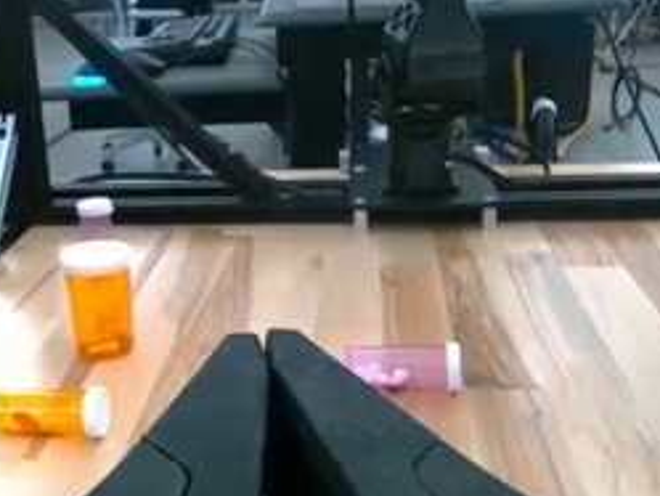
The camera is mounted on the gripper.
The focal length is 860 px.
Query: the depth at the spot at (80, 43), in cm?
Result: 75.0
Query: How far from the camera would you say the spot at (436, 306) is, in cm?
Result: 61.3
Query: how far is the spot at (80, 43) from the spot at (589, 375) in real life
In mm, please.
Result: 504
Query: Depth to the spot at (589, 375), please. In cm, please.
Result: 52.1
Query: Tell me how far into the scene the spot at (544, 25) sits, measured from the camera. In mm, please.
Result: 1193
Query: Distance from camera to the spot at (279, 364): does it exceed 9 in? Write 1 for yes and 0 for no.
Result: 0
